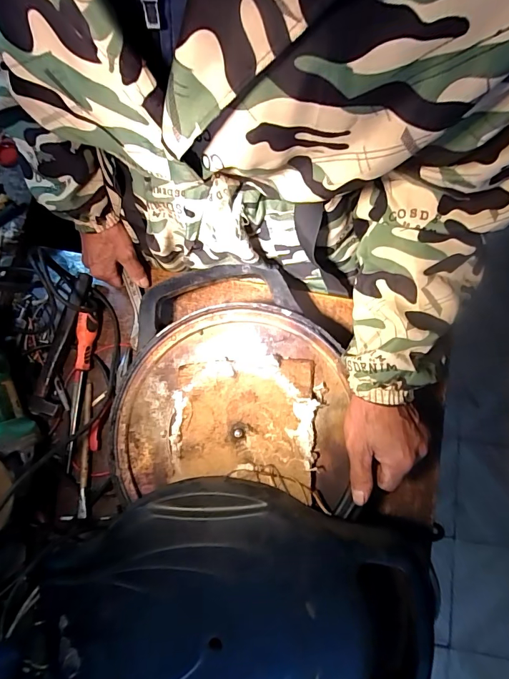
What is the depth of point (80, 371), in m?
0.542
